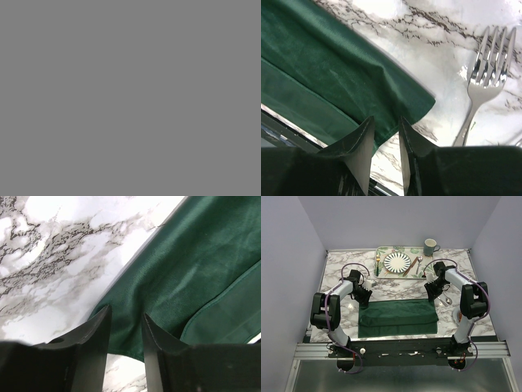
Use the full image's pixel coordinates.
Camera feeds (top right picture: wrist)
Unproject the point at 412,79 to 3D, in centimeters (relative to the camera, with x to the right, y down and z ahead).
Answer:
(1.8, -1.8, 15.2)

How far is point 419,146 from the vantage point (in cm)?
8.0

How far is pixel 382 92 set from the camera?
168 millimetres

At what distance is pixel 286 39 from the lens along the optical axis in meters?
0.169

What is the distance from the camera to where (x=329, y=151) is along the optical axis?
72mm

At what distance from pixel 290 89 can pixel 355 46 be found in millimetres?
142

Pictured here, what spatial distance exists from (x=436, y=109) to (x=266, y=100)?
26.8 centimetres

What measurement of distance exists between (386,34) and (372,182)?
1.079ft

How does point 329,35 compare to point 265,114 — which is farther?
point 265,114

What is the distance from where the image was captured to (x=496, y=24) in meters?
0.105

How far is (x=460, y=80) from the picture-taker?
0.451 ft

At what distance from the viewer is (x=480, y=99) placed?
142mm

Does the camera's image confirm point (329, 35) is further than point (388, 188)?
No

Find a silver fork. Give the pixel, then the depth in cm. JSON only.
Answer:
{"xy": [489, 69], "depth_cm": 12.4}

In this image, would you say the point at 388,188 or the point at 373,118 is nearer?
the point at 373,118

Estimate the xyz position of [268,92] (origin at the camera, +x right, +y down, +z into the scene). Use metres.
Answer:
(-0.189, -0.009, 0.240)

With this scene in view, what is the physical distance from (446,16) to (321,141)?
29.1 centimetres

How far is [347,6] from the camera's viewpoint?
12.9 cm
